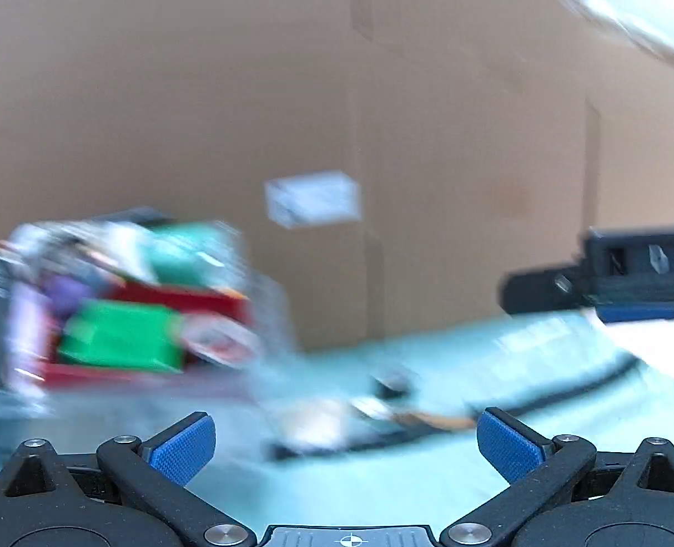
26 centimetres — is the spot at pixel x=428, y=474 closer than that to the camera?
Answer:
no
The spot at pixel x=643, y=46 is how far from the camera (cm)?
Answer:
It's 45.1 centimetres away.
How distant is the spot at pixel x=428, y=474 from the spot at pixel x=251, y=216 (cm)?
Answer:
It comes to 31.9 centimetres.
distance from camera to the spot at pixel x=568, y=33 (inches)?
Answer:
Depth: 17.1 inches.
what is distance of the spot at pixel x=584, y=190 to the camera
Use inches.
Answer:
Roughly 20.1 inches.
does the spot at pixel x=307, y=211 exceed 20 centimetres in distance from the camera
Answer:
yes
